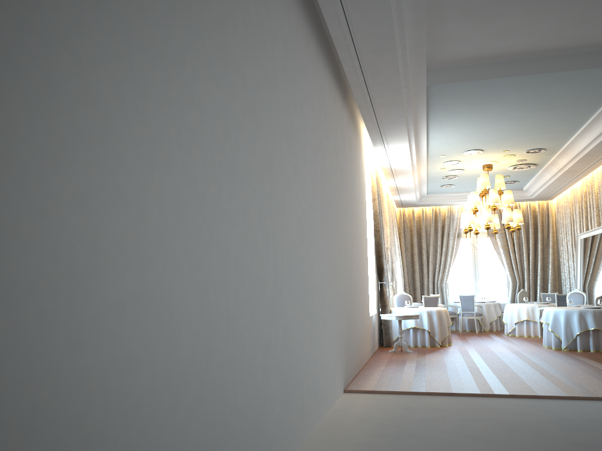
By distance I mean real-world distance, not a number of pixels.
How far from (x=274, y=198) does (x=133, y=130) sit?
2.00 m

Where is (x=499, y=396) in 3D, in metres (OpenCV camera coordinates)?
(2.42, 2.08, 6.36)

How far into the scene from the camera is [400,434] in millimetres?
4800

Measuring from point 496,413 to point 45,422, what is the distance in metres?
5.11

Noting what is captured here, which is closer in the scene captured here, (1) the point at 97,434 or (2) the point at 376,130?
(1) the point at 97,434

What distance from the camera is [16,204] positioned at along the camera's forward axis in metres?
1.47

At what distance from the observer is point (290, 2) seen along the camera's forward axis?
4.84m

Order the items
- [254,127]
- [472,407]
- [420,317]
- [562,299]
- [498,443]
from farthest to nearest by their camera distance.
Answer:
[562,299]
[420,317]
[472,407]
[498,443]
[254,127]

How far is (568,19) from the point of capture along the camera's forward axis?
642cm

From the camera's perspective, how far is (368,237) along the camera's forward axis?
11765 millimetres

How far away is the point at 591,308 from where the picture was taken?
10.5 m

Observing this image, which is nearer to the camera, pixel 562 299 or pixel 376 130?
pixel 376 130

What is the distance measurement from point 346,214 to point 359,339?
2208mm

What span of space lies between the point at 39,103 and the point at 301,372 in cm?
358

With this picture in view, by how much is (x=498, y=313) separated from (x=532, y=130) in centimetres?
720

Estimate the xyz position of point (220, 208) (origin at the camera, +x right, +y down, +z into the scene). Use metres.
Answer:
(-0.45, -0.10, 2.95)

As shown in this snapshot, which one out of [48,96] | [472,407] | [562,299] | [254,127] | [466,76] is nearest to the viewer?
[48,96]

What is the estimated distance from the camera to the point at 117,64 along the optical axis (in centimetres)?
200

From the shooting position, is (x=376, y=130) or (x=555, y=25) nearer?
(x=555, y=25)

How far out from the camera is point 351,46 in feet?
19.6

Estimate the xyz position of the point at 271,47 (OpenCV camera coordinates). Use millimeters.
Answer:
(-231, -1419, 4145)

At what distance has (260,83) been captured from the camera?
381 cm

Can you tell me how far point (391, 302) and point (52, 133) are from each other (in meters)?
13.2
